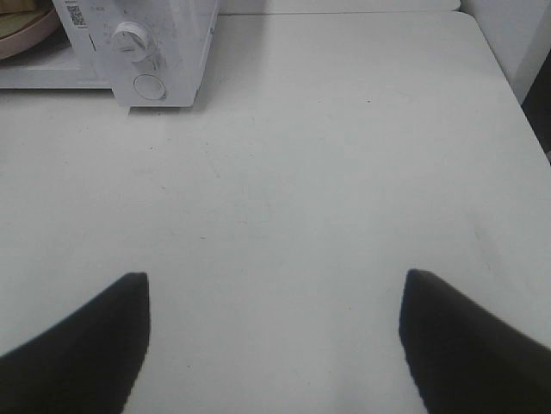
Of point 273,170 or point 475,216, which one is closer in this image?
point 475,216

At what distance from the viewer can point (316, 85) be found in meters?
0.573

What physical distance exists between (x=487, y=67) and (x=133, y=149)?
477 mm

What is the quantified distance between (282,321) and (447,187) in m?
0.228

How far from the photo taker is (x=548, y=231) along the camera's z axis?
41.9 centimetres

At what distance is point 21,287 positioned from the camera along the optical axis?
400mm

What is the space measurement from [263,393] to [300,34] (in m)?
0.510

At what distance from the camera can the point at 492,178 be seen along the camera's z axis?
1.519ft

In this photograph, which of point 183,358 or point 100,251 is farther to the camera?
point 100,251

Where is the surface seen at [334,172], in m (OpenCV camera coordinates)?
(0.066, -0.020, 0.475)

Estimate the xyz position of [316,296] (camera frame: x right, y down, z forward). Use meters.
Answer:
(0.036, 0.094, 0.382)

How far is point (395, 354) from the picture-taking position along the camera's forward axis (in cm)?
34.8

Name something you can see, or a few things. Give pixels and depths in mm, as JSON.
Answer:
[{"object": "knob", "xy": [131, 39], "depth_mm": 438}, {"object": "round button", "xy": [148, 86], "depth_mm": 505}]

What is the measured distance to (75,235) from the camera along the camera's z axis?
0.434 meters

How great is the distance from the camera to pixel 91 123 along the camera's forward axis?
54.1 cm

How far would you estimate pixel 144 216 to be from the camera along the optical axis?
445 millimetres

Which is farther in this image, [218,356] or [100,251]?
[100,251]

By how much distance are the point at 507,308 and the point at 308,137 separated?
26.7cm
